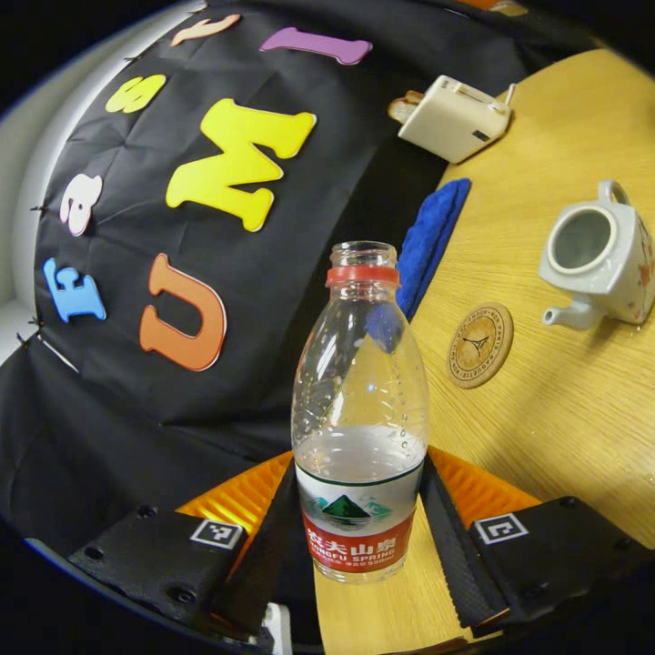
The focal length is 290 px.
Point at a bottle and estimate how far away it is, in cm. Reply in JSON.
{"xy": [360, 380], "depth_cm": 9.5}
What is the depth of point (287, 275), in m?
0.581
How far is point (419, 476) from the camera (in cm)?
10.3
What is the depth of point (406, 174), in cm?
52.5
